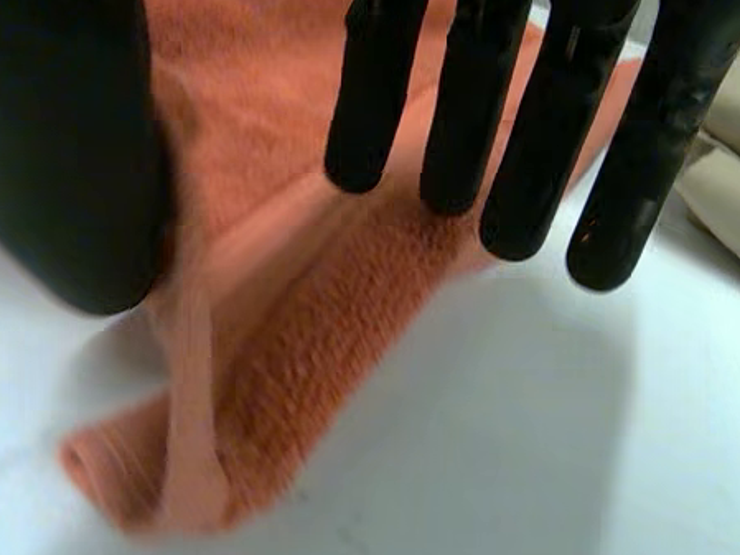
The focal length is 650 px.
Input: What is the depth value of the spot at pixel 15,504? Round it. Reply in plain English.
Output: The depth of the spot at pixel 15,504 is 4 inches.
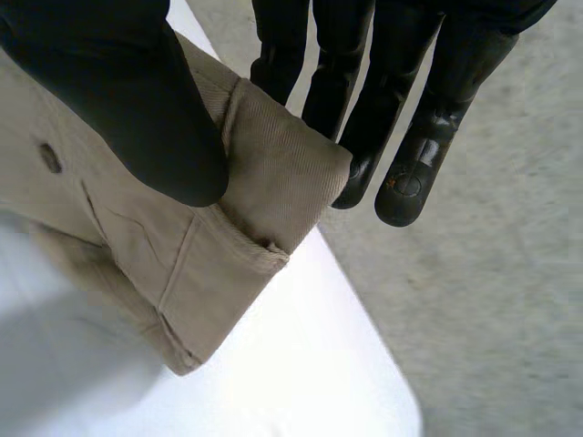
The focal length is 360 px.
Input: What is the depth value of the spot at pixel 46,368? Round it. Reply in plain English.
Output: The depth of the spot at pixel 46,368 is 9 inches.
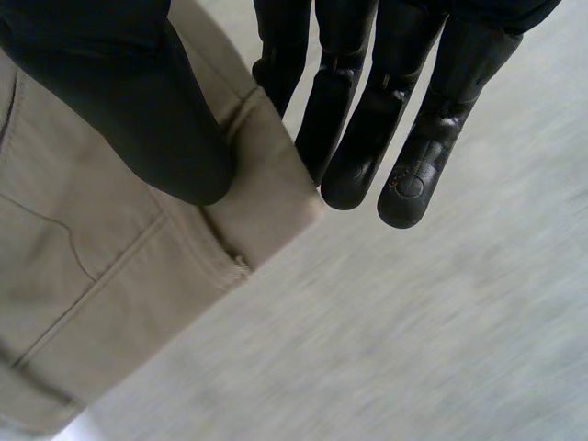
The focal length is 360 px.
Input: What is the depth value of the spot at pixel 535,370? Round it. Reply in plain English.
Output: The depth of the spot at pixel 535,370 is 22 inches.
